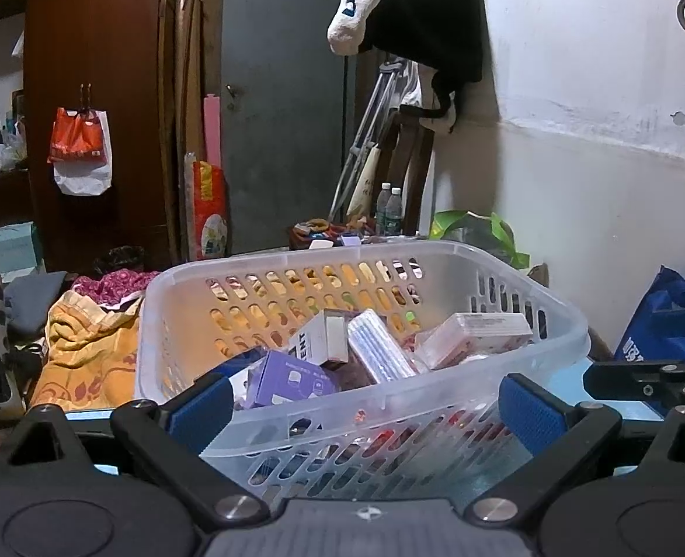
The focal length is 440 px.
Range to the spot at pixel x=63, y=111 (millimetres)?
Close to 1795 mm.
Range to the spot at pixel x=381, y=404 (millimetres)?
Close to 205 mm.
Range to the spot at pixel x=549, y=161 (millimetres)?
Close to 989 mm.
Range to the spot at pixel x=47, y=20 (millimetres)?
Close to 1585 mm.
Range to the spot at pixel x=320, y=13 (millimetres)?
Close to 2299 mm.
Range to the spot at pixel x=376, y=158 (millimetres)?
Close to 1800 mm.
